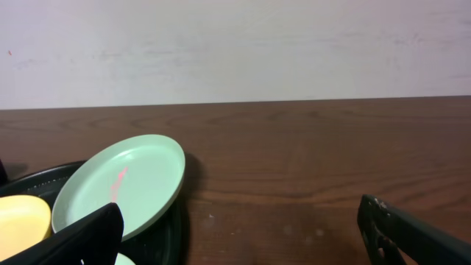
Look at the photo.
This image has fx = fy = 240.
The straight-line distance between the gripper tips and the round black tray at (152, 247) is 22 centimeters.
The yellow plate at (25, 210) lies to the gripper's left.
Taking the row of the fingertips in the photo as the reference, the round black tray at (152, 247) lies below it.
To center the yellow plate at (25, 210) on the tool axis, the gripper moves 29 centimeters to the left and 16 centimeters down.
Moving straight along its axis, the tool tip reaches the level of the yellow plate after 18 centimeters.
